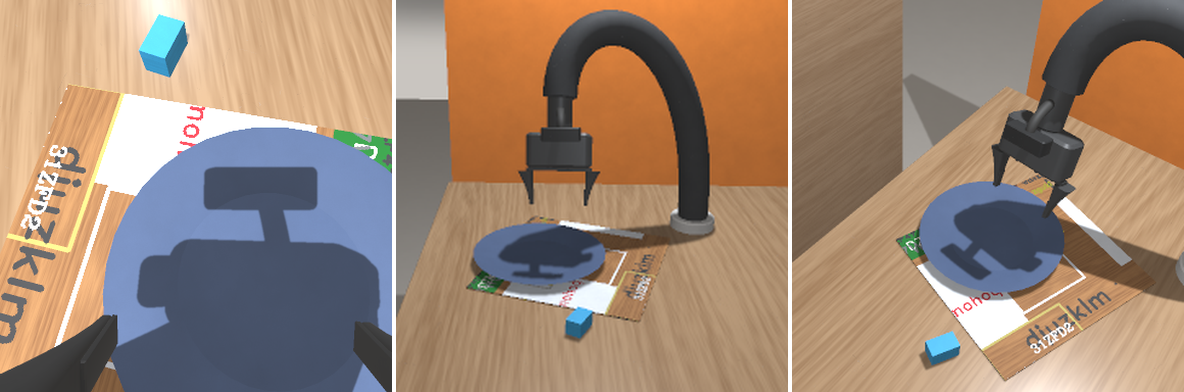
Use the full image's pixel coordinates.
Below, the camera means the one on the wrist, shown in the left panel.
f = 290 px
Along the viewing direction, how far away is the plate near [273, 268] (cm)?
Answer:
about 20.7 cm
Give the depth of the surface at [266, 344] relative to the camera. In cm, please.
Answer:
about 19.5 cm
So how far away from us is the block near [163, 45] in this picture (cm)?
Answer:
about 24.6 cm
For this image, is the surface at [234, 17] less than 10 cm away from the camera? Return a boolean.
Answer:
false
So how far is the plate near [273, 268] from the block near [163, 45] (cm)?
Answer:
about 20.3 cm
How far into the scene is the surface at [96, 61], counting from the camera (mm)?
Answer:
about 278 mm
